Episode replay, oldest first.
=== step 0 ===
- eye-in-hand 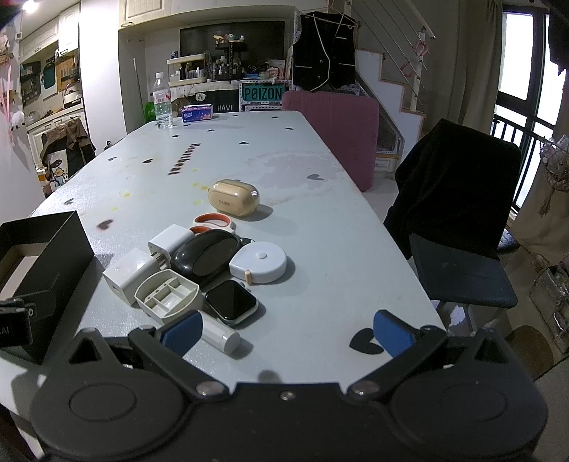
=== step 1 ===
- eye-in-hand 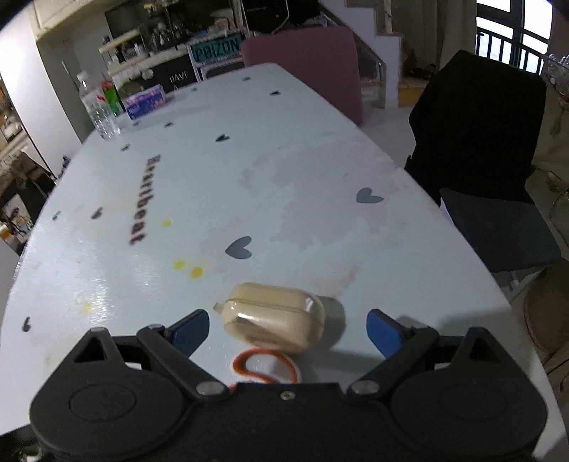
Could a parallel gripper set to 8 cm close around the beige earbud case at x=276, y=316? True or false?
true

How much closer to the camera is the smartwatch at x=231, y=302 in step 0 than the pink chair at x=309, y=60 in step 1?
105.5 cm

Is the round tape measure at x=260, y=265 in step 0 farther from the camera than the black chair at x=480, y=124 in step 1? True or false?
false

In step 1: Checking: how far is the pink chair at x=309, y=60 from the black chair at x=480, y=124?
113.7 cm

